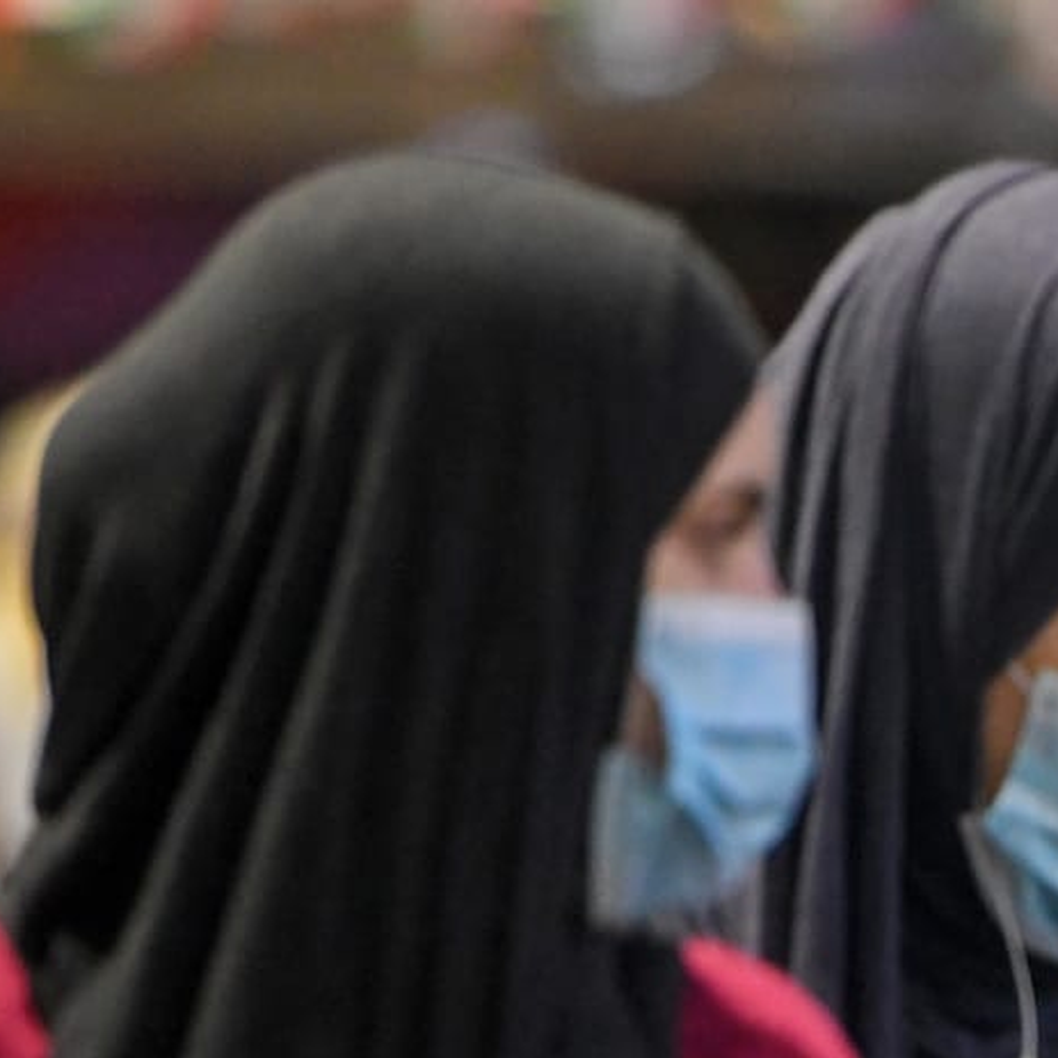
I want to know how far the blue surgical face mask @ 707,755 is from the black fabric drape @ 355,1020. 0.4 ft
